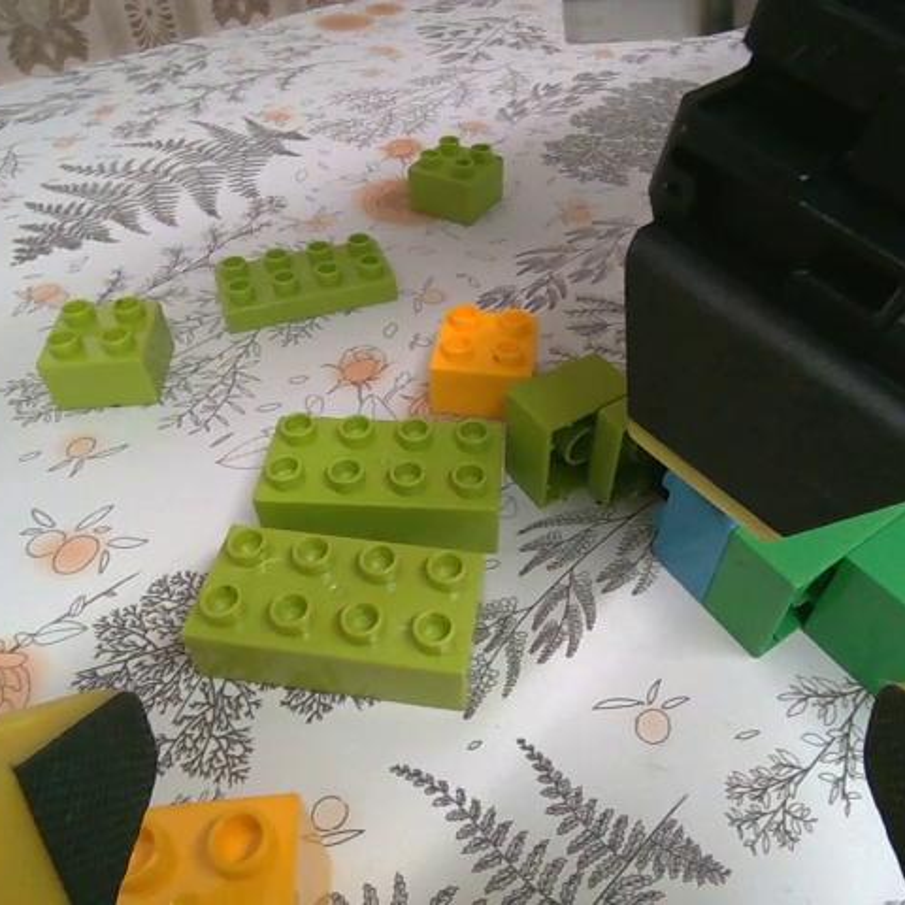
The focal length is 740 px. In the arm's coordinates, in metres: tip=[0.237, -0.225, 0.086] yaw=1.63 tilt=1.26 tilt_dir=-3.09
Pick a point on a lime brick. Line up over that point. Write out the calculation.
Lime brick: at (574, 432)
Spot straight below the gripper: (501, 892)
Offset right in the image: about 0.020 m
Offset up in the image: about 0.101 m
Image right, in the arm's axes = (cos(yaw), sin(yaw)) = (cos(1.63), sin(1.63)) = (-0.059, 0.998)
Image up, in the arm's axes = (-sin(yaw), cos(yaw)) = (-0.998, -0.059)
Move = offset right * image right + offset up * image up = 0.020 * (-0.059, 0.998) + 0.101 * (-0.998, -0.059) = (-0.102, 0.014) m
Goal = tip + move = (0.237, -0.225) + (-0.102, 0.014) = (0.135, -0.211) m
Distance to move = sqrt((-0.102)^2 + 0.014^2) = 0.103 m
Lined up before moving (within 0.02 m)? 0.103 >= 0.02, so no
